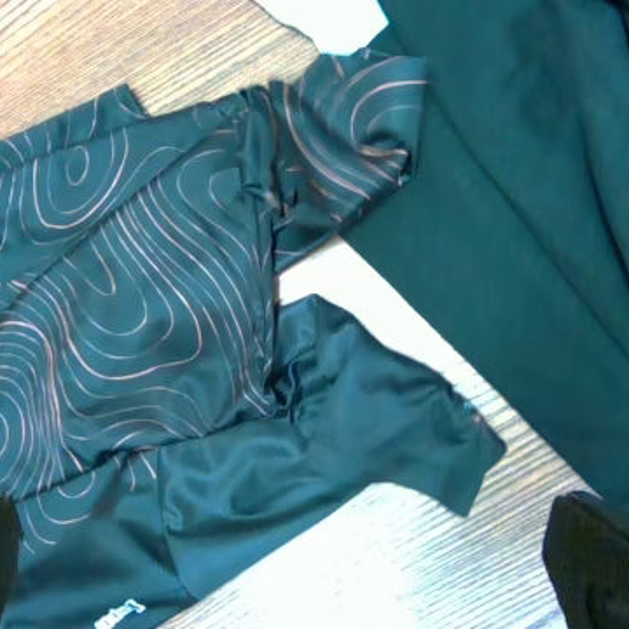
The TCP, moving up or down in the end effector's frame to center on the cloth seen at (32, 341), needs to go 0.102 m down.
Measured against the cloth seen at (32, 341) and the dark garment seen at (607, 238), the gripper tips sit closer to the dark garment.
